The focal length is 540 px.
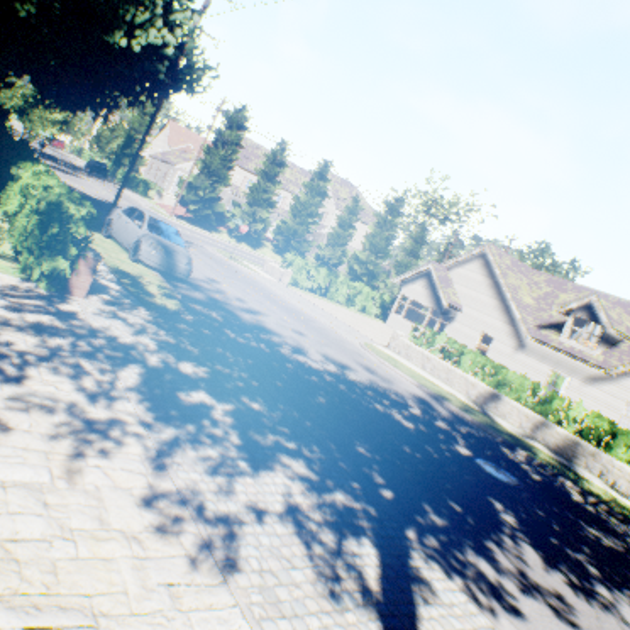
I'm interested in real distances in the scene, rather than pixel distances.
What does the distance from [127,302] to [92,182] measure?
39421 mm

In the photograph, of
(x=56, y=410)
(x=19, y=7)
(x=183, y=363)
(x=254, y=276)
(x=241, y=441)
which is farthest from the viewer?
(x=254, y=276)

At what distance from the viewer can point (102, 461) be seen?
5.96m

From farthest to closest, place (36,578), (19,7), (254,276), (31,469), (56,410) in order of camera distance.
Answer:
1. (254,276)
2. (19,7)
3. (56,410)
4. (31,469)
5. (36,578)

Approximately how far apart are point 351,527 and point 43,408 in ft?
12.9

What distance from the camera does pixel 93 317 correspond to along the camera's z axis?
10.4m

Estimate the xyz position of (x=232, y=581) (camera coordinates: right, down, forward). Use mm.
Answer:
(-731, 2302, 5132)

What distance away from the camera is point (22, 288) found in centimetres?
1013

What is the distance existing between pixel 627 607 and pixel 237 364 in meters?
7.68

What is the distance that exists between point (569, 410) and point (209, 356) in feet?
46.2

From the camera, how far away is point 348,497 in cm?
787

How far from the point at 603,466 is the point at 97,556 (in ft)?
56.9

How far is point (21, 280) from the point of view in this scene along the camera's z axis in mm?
10577

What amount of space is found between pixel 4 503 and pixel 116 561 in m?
1.05

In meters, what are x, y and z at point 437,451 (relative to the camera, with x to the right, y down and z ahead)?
(2.70, 2.91, 12.54)

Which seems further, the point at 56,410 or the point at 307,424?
the point at 307,424

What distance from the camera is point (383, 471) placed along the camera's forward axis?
962 centimetres

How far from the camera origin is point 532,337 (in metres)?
31.3

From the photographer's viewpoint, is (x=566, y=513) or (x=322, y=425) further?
(x=566, y=513)

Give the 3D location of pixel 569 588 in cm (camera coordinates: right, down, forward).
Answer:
(369, 388, 853)

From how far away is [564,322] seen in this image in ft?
105

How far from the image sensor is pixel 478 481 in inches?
461
